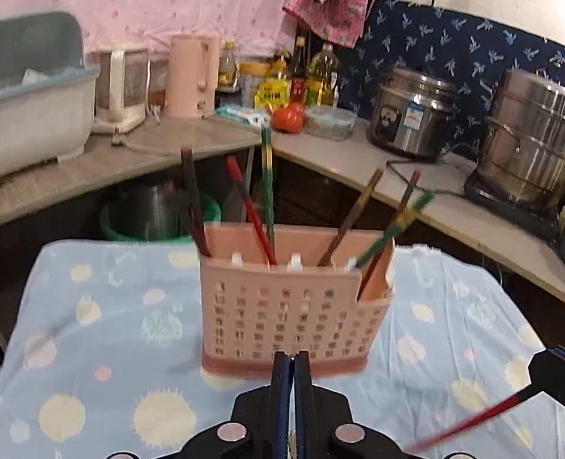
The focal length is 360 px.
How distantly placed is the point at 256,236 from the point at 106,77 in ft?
2.242

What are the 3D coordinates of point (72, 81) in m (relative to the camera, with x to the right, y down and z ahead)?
(-0.391, -0.287, 0.553)

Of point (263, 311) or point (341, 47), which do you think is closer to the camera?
point (263, 311)

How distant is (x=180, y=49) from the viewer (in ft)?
2.889

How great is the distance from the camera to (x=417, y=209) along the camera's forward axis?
0.872 ft

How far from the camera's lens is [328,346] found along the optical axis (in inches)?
13.82

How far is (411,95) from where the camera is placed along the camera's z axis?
0.949 metres

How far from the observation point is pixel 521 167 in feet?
2.378

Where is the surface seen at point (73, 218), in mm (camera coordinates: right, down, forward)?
(-602, -47, 918)

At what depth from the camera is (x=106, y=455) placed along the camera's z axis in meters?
0.251

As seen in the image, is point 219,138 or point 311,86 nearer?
point 219,138

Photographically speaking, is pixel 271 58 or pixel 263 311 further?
pixel 271 58

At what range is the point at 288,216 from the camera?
1137mm

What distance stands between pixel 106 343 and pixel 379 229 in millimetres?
704

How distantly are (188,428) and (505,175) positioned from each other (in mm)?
861

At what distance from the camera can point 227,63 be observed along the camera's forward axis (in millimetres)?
1151

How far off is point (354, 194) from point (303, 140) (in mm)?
218

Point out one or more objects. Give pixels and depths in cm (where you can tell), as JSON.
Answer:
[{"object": "curved counter", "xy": [496, 233], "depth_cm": 71.3}, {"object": "pink perforated utensil holder", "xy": [291, 315], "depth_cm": 32.1}, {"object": "blue dotted tablecloth", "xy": [86, 356], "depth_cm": 34.0}, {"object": "red chopstick", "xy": [467, 424]}]
